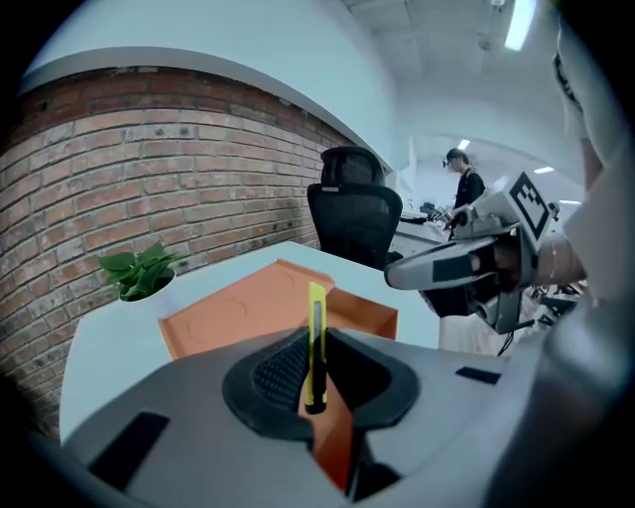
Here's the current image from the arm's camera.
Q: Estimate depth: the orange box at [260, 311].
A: The orange box at [260, 311] sits about 0.19 m away.
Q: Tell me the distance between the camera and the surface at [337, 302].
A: Its depth is about 0.28 m.
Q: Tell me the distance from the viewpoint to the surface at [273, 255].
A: Around 0.54 m.
